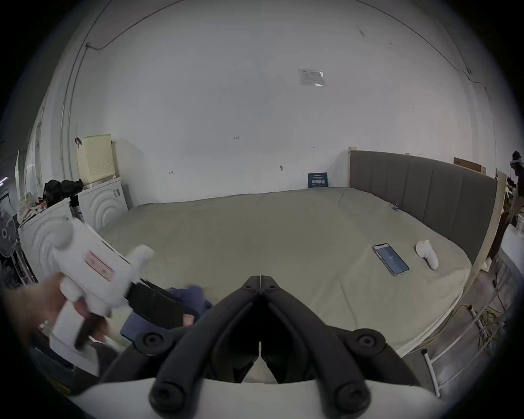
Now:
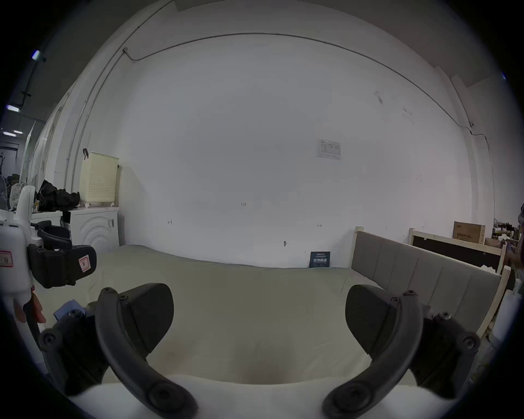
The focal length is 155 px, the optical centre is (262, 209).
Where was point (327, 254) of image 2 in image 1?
[325, 175]
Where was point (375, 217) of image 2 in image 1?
[367, 139]
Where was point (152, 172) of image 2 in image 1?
[145, 134]
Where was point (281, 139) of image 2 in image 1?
[262, 74]
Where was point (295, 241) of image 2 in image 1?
[290, 164]
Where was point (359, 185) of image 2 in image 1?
[346, 108]
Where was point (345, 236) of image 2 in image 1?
[340, 156]
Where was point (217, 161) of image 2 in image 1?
[204, 105]
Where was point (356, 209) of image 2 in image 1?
[346, 131]
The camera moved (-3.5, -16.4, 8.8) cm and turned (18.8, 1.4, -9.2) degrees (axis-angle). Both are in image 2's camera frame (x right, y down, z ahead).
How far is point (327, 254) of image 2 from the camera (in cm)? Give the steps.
Match in image 1: (325, 175)
Lens distortion: too large to triangulate
Depth: about 119.4 cm
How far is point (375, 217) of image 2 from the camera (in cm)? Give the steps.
Match in image 1: (367, 139)
Lens distortion: too large to triangulate
Depth: about 119.2 cm
